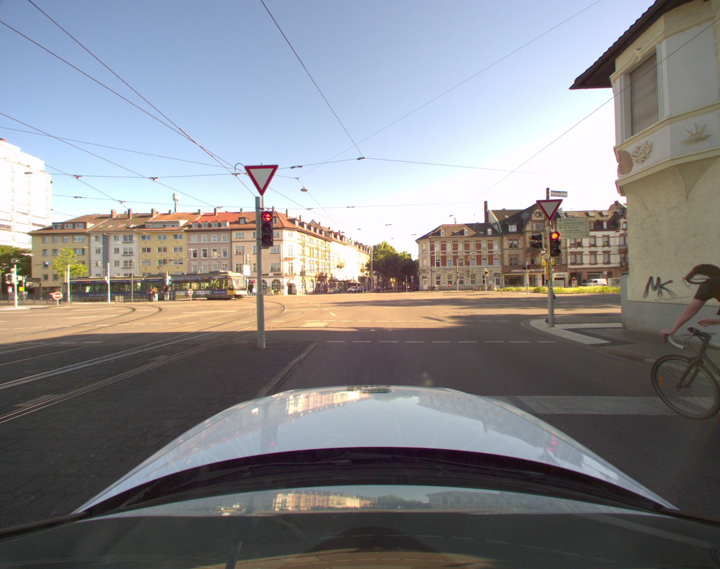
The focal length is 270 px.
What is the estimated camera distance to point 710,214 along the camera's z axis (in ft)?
18.7

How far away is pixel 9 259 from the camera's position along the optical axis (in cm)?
6399

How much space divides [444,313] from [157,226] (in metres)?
68.6

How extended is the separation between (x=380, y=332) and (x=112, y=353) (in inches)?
255

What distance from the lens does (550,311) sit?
1362cm

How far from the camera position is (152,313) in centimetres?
1587

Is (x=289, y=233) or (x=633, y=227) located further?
(x=289, y=233)

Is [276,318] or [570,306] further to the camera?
[570,306]

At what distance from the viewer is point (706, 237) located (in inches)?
229

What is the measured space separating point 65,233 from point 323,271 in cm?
5615

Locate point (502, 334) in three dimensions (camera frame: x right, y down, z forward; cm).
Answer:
(406, 150, 799)

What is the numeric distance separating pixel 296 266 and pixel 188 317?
154 feet

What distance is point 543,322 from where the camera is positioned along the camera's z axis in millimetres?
9859

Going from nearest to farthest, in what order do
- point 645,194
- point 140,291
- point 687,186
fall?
point 687,186 < point 645,194 < point 140,291

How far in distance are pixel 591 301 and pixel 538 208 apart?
14.4m

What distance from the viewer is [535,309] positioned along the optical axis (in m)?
14.3

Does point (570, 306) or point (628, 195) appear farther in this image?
point (570, 306)

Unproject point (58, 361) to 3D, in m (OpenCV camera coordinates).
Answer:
(-6.11, 1.54, 5.36)

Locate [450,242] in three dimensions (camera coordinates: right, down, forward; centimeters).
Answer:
(1833, -845, 5761)

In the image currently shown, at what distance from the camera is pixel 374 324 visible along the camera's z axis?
9843 mm

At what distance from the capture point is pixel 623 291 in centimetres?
771

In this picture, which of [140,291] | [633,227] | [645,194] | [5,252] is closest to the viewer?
[645,194]

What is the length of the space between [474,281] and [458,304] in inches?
1704
